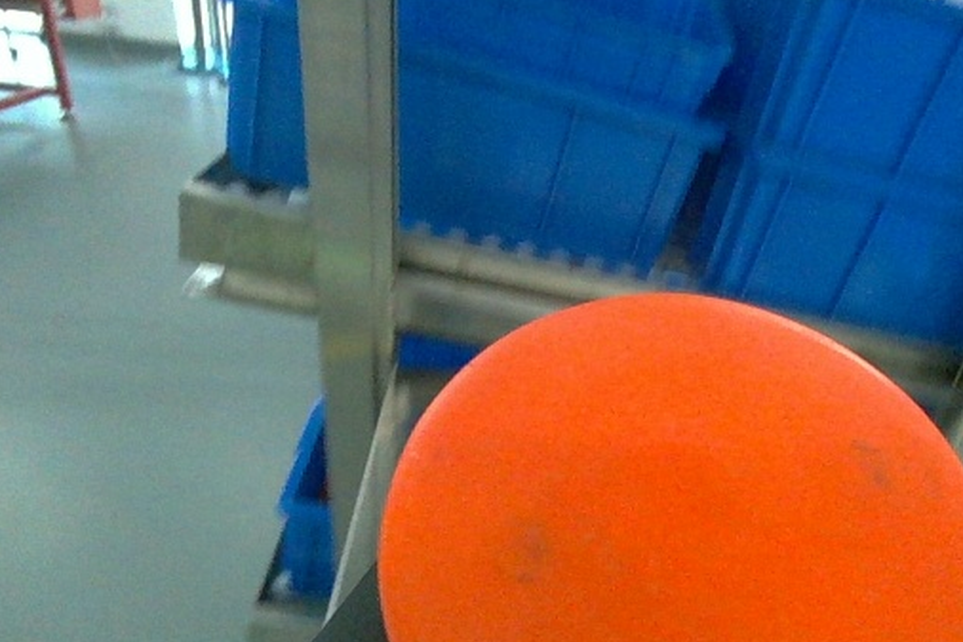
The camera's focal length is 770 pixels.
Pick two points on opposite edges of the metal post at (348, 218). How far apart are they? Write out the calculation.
True size ~ 6.6 cm
Edges: (311, 219), (395, 218)
Size in pixels = sqrt((395 - 311)**2 + (219 - 218)**2) = 84 px
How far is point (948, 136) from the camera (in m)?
0.697
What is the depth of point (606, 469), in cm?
6.4
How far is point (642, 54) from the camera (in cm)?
70.6
